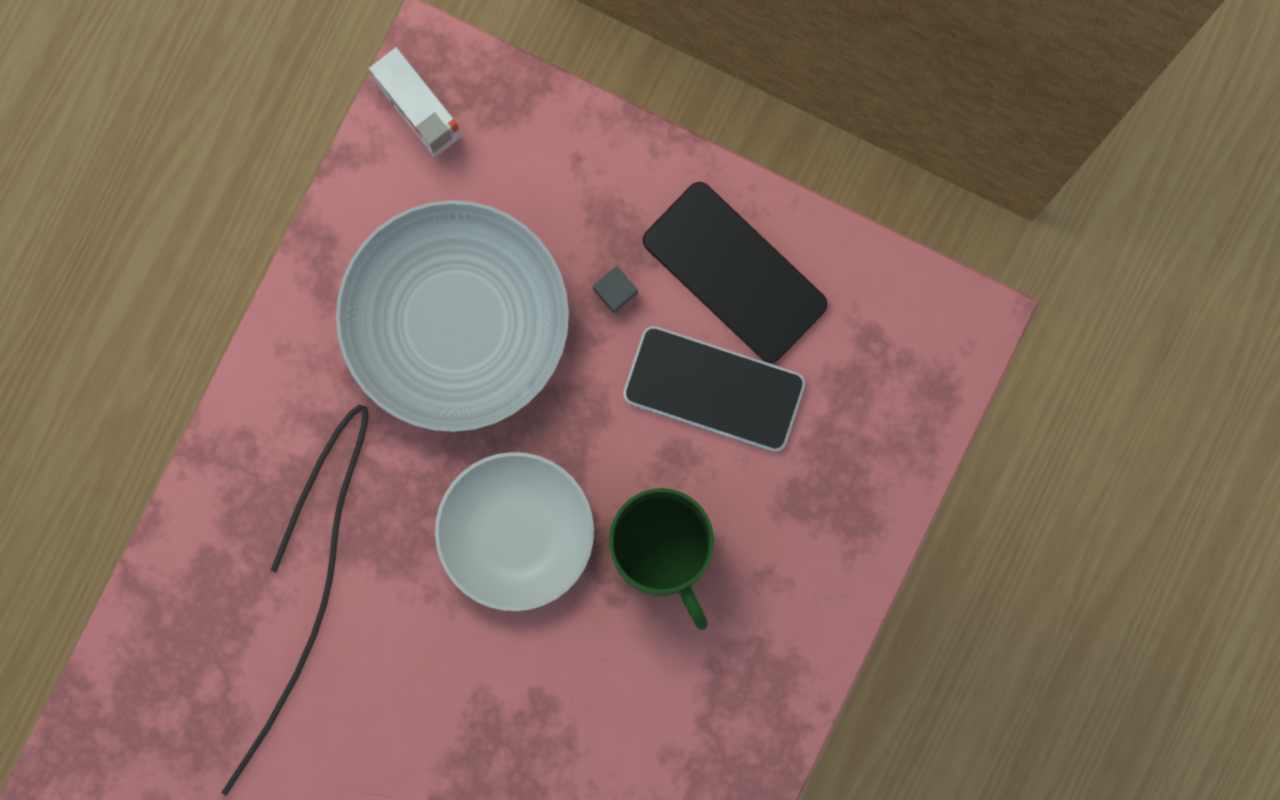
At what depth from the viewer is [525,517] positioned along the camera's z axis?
2.416 metres

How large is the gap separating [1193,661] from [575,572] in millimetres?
1112

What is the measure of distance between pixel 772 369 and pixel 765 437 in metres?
0.057

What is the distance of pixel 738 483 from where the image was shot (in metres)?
2.423

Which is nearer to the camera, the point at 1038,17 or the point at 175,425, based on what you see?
the point at 1038,17

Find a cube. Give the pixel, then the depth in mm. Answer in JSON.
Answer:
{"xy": [615, 289], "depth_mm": 2411}

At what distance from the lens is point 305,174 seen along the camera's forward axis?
130.49 inches

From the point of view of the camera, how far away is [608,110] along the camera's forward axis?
245.2 cm

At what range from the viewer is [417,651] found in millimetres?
2410

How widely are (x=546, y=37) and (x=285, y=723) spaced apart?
116.3 centimetres

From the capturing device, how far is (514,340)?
2.429 meters

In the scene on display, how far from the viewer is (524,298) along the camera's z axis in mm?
2427

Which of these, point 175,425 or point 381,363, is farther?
point 175,425

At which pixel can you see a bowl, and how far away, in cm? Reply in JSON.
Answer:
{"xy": [514, 531], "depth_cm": 241.5}

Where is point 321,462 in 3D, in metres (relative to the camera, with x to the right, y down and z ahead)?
(-0.265, 0.052, 2.420)

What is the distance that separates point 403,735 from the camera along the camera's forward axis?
94.64 inches

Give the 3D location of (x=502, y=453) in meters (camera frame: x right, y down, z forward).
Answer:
(-0.113, 0.044, 2.396)

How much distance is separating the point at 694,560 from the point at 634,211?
297 millimetres

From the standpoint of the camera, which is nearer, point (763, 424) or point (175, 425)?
point (763, 424)
